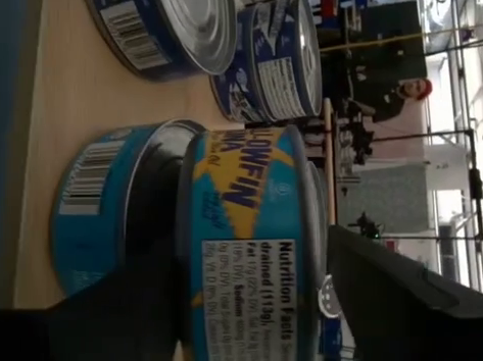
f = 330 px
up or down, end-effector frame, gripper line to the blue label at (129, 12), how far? up: 71 millimeters
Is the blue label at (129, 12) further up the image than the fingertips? yes
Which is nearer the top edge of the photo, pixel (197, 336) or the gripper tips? the gripper tips
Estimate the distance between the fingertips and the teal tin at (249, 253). 26 millimeters
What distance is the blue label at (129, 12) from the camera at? 128 millimeters
